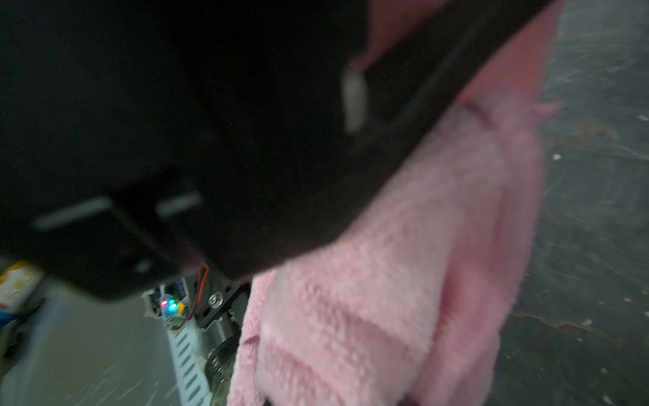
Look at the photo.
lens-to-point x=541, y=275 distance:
150 millimetres
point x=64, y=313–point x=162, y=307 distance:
302 millimetres
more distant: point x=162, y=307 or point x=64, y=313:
point x=64, y=313
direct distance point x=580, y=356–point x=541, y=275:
42 millimetres
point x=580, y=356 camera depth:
130 millimetres
